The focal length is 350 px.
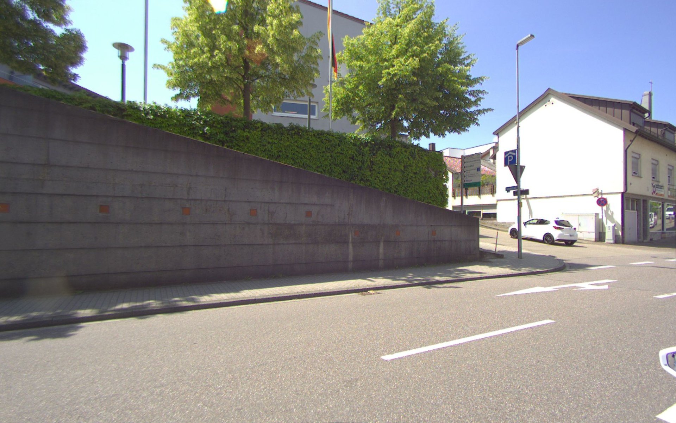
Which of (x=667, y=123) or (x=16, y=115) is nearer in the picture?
(x=16, y=115)

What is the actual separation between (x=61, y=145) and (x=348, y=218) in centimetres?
650

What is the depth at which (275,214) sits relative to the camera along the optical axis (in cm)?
874

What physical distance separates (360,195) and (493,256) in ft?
20.1

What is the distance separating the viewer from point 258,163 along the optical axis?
8484mm

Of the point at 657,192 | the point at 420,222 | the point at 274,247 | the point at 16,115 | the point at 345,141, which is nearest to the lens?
the point at 16,115

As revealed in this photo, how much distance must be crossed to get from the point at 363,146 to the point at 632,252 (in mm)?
13958

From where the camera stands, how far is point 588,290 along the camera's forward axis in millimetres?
7138

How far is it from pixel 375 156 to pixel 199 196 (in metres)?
6.94

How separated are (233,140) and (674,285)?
11.8 m

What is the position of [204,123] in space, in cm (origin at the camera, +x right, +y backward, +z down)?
(-403, -1023, -257)

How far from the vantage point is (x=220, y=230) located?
8.05 metres

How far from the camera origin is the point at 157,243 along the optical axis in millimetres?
7398

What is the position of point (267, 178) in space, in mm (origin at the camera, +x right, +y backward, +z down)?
(-1820, -8593, -835)

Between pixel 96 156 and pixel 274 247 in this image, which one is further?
pixel 274 247

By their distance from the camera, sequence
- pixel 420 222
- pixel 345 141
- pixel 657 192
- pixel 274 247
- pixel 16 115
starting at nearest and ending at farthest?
pixel 16 115, pixel 274 247, pixel 420 222, pixel 345 141, pixel 657 192

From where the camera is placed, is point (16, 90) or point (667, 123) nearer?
point (16, 90)

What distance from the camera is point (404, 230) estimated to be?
10861mm

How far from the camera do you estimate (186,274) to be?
768cm

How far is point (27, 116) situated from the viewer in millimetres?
6368

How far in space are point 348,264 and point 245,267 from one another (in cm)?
291

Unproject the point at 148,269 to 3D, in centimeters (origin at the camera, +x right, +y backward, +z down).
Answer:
(-406, -732, 111)

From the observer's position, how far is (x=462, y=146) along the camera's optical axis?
210 ft
